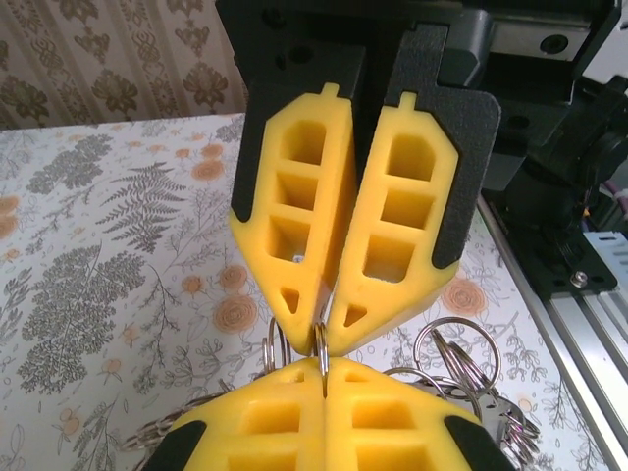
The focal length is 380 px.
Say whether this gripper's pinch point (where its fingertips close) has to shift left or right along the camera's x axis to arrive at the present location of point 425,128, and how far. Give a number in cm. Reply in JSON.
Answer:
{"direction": "right", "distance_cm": 2.3}

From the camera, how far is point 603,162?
0.947 feet

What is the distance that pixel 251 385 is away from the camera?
77 millimetres

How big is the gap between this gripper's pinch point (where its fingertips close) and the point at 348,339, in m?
0.013

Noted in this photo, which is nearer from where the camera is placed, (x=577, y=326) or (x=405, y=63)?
(x=405, y=63)

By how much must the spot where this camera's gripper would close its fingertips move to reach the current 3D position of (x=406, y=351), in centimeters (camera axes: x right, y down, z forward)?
(7.0, 5.9, 21.4)

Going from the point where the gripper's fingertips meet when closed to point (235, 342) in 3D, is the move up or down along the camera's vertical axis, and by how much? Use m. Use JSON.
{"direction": "down", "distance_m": 0.055}

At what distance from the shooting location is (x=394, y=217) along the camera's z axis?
0.318 ft

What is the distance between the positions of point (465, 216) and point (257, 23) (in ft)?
0.242

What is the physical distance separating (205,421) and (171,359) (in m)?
0.276

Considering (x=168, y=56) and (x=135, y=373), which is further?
(x=168, y=56)

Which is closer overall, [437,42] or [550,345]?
[437,42]

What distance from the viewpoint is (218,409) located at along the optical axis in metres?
0.067

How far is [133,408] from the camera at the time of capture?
0.285m

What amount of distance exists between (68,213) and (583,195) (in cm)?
53.7

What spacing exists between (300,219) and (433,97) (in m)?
0.042

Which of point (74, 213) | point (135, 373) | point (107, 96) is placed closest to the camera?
point (135, 373)

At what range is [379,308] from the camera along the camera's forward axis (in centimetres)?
8.8

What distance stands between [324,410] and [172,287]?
12.77 inches

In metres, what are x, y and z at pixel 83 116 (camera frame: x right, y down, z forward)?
(-0.381, -0.196, 0.618)

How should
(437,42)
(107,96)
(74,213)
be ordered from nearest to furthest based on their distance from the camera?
1. (437,42)
2. (74,213)
3. (107,96)

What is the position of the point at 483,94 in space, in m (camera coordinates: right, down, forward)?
(0.037, -0.032, 0.085)

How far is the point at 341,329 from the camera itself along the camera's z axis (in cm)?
8.9

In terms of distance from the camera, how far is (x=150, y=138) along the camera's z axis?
535 millimetres

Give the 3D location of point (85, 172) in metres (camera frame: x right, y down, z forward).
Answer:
(-0.299, -0.082, 0.489)

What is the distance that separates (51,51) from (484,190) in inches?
24.36

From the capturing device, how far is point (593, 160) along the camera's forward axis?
0.288 meters
